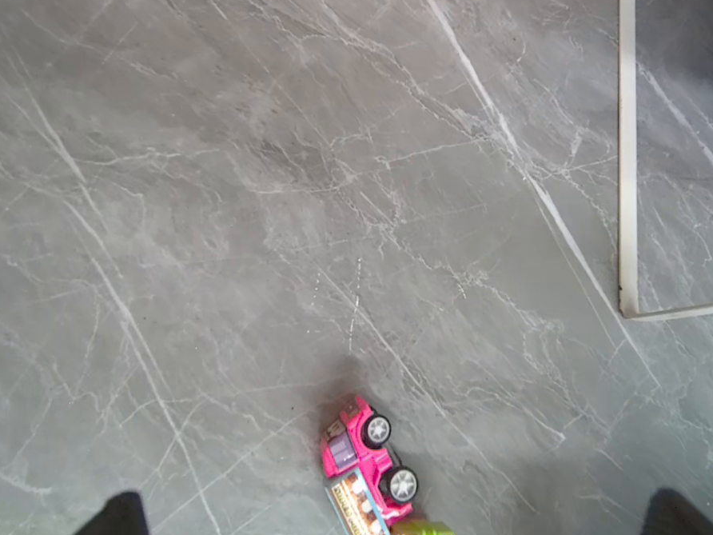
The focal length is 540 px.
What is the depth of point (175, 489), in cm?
21.7
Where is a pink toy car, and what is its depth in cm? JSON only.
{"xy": [373, 489], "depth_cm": 21.8}
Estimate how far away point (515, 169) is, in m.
0.301
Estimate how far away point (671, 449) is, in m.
0.299
